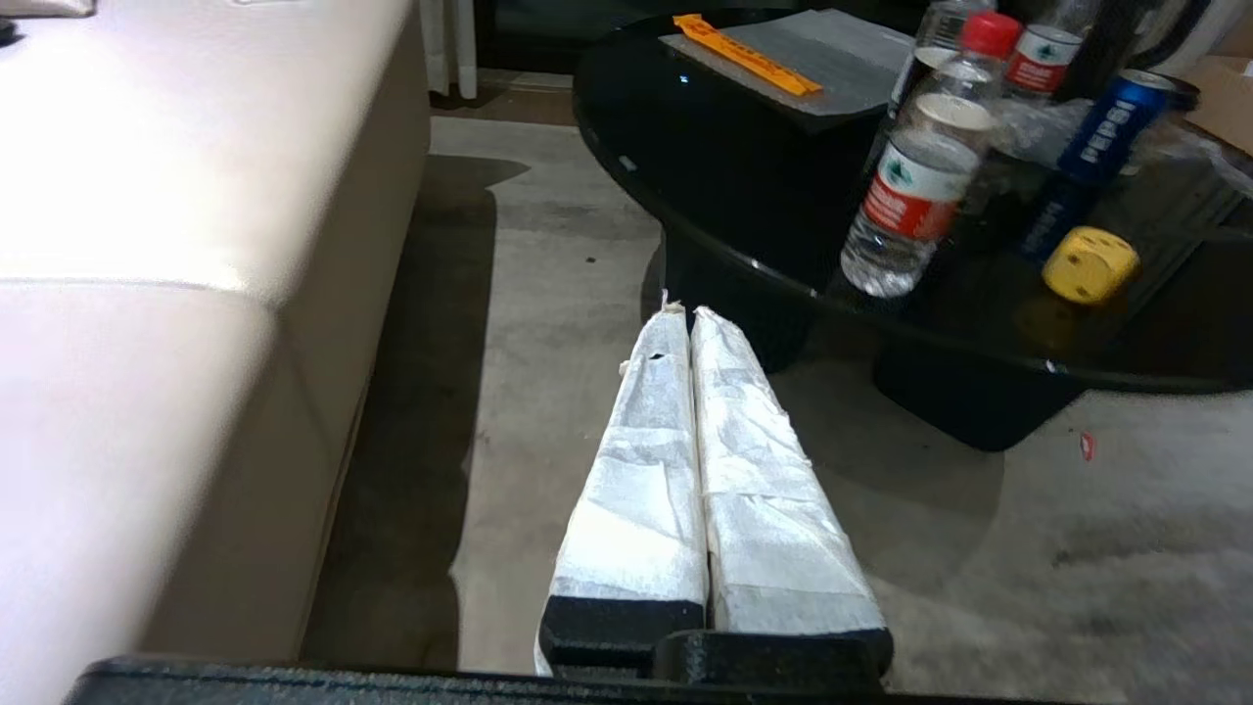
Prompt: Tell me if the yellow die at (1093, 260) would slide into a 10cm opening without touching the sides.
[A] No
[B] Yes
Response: B

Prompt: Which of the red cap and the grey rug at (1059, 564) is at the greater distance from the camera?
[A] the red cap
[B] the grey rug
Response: B

